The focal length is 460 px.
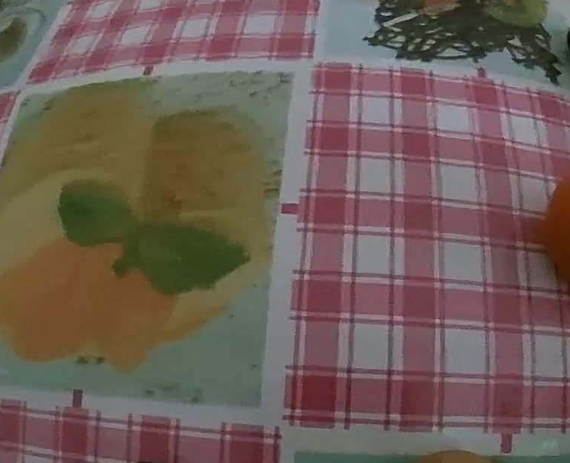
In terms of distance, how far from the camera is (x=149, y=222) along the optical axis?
0.137 m

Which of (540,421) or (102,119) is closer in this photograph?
(540,421)

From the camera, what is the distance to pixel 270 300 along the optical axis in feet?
0.404

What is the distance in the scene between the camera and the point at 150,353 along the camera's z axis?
120mm

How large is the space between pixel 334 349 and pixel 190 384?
39 mm

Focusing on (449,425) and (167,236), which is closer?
(449,425)

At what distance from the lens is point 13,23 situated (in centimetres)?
19.8

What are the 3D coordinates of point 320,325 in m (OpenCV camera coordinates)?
(0.009, 0.025, 0.119)

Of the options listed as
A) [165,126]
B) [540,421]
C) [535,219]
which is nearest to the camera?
[540,421]

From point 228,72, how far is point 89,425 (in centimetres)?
12.4

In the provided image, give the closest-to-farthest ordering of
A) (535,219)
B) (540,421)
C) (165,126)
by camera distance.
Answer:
1. (540,421)
2. (535,219)
3. (165,126)

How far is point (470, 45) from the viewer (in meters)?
0.160

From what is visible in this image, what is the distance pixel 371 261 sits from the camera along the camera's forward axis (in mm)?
126

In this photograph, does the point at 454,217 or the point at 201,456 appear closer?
the point at 201,456

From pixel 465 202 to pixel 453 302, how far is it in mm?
32

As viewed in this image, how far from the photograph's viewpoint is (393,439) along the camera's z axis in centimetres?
10.5

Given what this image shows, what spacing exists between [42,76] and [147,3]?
5.5 cm

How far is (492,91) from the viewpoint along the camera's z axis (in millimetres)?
150

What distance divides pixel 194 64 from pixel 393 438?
0.143 m

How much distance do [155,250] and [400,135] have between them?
8.3cm

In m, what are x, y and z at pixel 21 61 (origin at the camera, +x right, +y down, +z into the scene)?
(-0.122, -0.087, 0.181)

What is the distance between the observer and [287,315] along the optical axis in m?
0.121

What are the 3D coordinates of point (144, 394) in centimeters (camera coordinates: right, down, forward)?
(-3.9, 4.2, 11.5)
